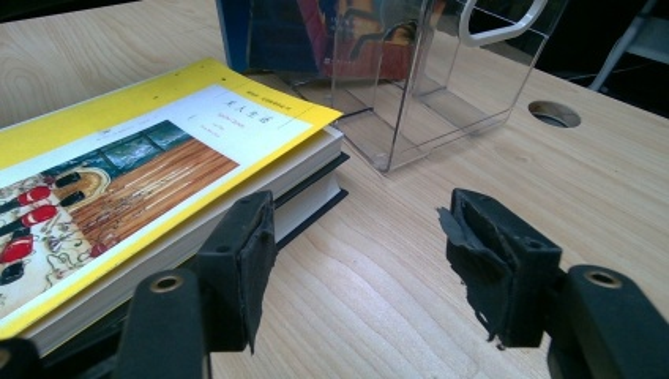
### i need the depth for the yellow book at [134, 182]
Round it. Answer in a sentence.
The yellow book at [134, 182] has a depth from the camera of 7 inches.

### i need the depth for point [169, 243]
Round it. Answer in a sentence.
Point [169, 243] has a depth from the camera of 6 inches.

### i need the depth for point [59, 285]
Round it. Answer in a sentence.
Point [59, 285] has a depth from the camera of 5 inches.

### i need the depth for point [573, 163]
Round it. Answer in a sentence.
Point [573, 163] has a depth from the camera of 11 inches.

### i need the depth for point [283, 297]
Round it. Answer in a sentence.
Point [283, 297] has a depth from the camera of 7 inches.

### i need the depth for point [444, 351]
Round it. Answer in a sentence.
Point [444, 351] has a depth from the camera of 7 inches.

